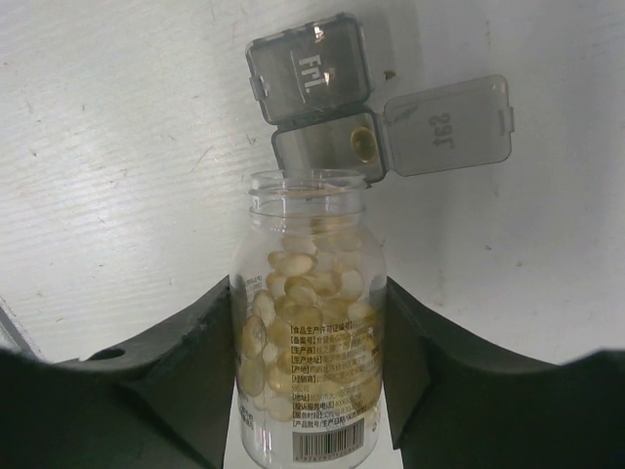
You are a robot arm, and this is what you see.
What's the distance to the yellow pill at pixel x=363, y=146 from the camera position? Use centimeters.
around 13.4 cm
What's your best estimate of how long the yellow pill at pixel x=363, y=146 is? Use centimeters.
around 1.2 cm
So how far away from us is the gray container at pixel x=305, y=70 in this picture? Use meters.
around 0.125 m
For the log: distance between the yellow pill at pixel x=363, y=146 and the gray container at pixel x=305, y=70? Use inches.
around 1.3 in
